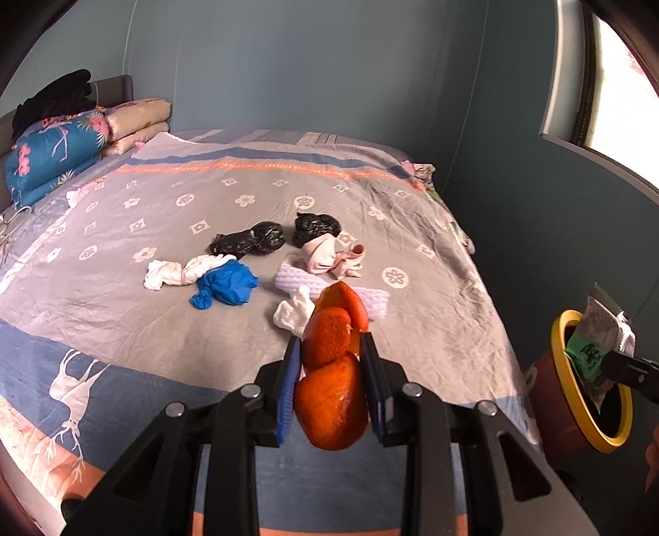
Determine whether the orange peel is positioned farther from the camera than the surface at (311, 494). Yes or no?
No
